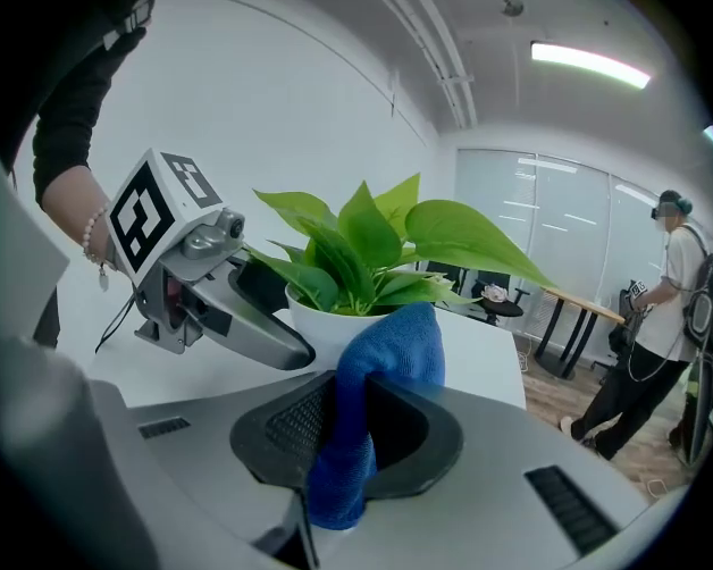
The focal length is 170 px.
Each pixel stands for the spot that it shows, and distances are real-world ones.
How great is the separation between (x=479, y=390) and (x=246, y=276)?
1.033 ft

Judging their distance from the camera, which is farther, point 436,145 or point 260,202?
point 436,145

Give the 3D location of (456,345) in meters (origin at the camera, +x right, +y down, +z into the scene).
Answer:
(0.180, 0.109, 0.272)

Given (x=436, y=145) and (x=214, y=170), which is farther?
(x=436, y=145)

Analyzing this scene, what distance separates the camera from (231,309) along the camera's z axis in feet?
0.322

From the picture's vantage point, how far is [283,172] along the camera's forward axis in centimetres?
69.2

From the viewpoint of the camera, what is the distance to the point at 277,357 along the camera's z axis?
4.37 inches

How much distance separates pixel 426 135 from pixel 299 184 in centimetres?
194.3

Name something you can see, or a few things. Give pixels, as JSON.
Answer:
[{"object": "blue cloth", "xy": [380, 370]}, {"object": "person", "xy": [676, 301]}]

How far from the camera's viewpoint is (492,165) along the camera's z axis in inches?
63.82

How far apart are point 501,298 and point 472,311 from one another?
44.8cm

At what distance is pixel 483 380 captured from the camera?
0.193 metres

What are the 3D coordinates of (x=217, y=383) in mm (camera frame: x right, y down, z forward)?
(-194, 137, 181)

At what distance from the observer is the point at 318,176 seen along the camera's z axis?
2.748 ft

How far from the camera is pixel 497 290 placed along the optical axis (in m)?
1.644

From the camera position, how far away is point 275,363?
112 millimetres

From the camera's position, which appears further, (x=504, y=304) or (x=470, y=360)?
(x=504, y=304)

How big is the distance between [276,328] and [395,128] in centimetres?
181.8
